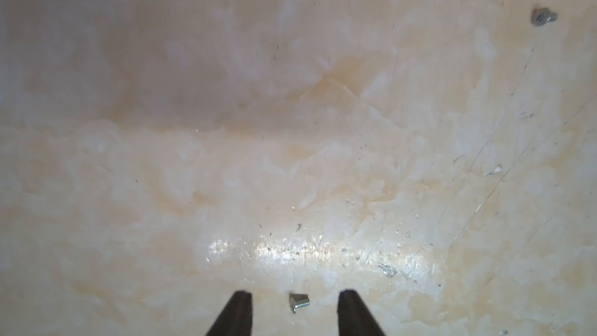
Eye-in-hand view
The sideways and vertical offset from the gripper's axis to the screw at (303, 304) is 1.0 centimetres to the right and 11.1 centimetres down.
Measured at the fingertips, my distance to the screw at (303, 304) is 13.7 centimetres.
